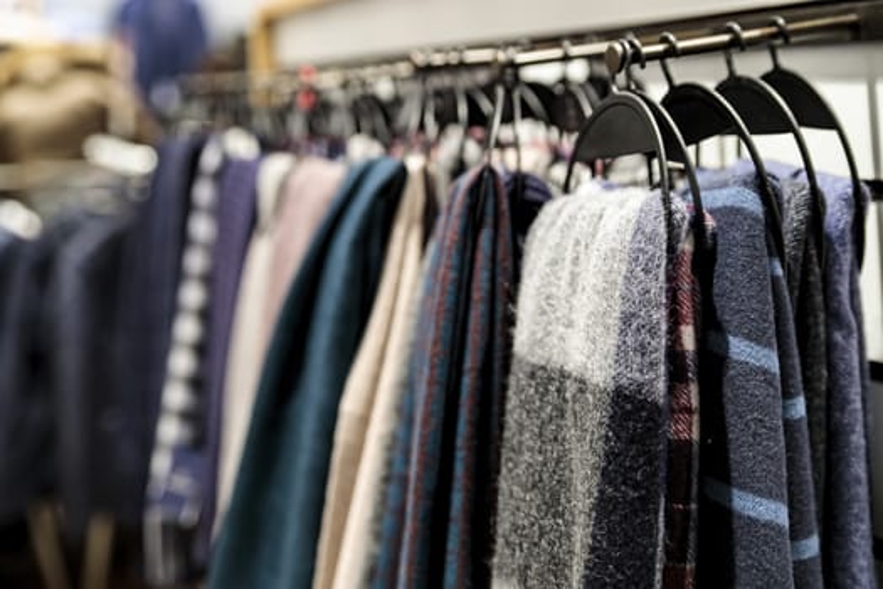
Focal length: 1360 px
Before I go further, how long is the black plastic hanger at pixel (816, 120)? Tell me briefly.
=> Best guess, 23.4 centimetres.
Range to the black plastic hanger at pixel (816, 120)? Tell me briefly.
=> 120.3 centimetres or so.
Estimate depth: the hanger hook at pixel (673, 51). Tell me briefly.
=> 114.7 centimetres.
